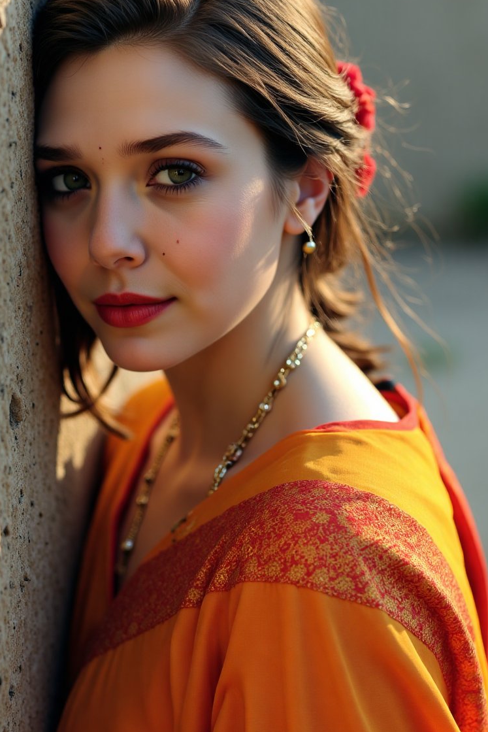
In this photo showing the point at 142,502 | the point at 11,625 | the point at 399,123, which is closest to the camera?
the point at 11,625

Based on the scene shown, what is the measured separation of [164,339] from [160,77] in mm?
323

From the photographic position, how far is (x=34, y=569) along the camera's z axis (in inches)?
46.3

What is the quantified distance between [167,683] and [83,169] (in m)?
0.63

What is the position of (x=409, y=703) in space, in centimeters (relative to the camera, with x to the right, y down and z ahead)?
(18, 36, 104)

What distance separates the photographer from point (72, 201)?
1224mm

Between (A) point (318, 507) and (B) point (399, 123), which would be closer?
(A) point (318, 507)

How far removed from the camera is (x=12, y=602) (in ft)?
3.39

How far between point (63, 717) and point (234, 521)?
366 mm

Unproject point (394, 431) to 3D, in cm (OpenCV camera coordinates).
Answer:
(20, 9, 132)

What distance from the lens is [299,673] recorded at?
1.00 meters

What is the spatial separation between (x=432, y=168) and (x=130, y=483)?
30.3ft

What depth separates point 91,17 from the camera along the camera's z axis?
3.88 feet

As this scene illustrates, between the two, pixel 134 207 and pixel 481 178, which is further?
pixel 481 178

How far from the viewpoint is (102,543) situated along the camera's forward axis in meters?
1.53

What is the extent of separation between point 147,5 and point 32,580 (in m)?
0.71

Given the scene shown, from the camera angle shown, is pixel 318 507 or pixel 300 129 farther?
pixel 300 129

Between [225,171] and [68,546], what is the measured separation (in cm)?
61

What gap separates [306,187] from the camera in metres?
1.44

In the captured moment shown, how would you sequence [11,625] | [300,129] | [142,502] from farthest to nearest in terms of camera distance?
[142,502] > [300,129] > [11,625]

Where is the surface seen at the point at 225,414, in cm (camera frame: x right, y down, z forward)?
(-3, 7, 150)

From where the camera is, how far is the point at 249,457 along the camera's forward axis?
1395mm

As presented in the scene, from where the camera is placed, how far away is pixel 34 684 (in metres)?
1.17
